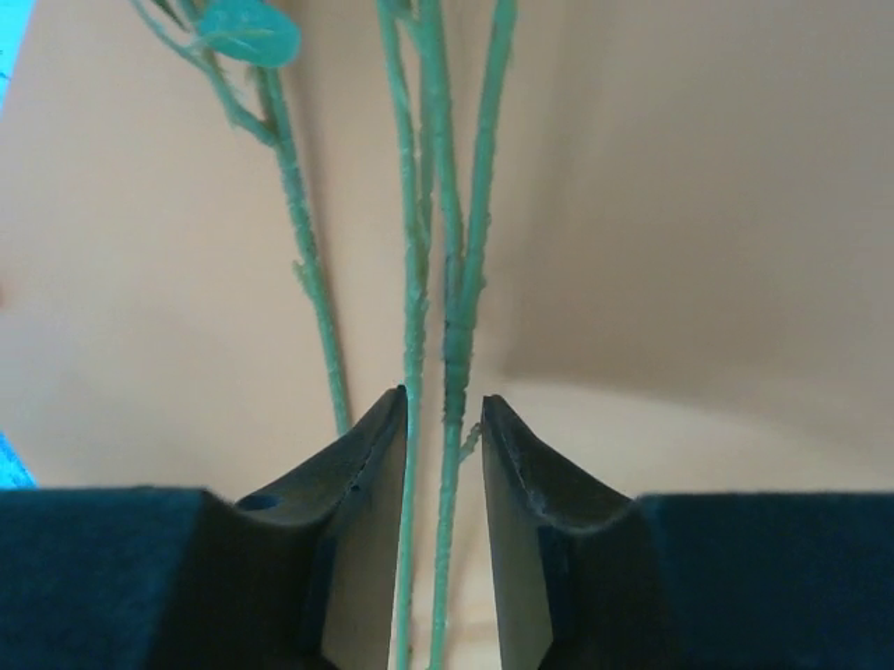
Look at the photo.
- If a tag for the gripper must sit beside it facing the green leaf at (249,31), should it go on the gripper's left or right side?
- Left.
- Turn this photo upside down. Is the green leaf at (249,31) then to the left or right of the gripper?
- Right.
